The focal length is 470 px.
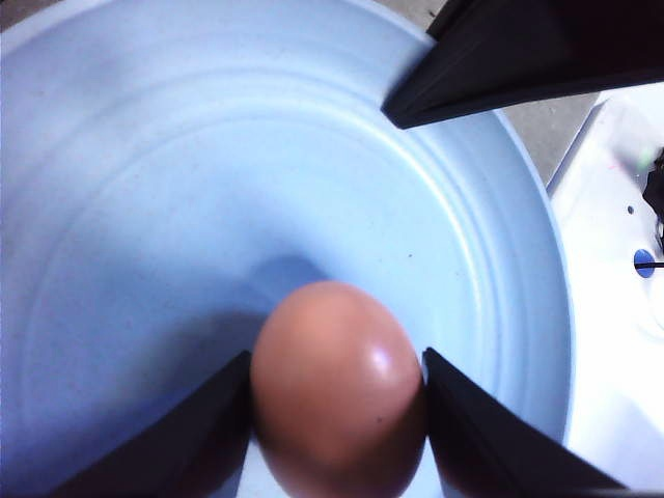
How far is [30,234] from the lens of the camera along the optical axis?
0.325ft

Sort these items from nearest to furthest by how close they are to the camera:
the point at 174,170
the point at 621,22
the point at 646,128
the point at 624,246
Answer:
the point at 621,22 → the point at 174,170 → the point at 624,246 → the point at 646,128

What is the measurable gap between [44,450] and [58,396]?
0.011 m

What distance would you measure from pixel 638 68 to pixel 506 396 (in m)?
0.106

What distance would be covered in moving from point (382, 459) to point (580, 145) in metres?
0.293

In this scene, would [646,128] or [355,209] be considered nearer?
[355,209]

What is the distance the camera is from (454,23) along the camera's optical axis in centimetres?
11.8

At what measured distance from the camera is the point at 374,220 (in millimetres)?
150

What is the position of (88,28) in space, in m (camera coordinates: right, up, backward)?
(-0.049, 0.042, -0.090)

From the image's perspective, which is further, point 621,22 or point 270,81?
point 270,81

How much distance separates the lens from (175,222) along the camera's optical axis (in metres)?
0.120

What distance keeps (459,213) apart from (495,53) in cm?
5.9

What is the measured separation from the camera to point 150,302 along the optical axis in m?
0.117

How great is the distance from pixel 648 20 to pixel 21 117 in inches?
4.83

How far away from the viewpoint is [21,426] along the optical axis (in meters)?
0.097

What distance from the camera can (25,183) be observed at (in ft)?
0.316

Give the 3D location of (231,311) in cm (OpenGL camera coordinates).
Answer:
(-3.1, -1.7, -12.9)

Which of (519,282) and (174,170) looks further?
(519,282)

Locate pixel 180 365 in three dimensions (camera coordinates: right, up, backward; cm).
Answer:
(-4.2, -3.0, -12.1)

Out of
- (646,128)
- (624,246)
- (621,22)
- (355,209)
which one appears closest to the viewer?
(621,22)

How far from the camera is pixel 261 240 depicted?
13.3 cm

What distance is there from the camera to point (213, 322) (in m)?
0.126

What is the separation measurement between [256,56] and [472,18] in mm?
53
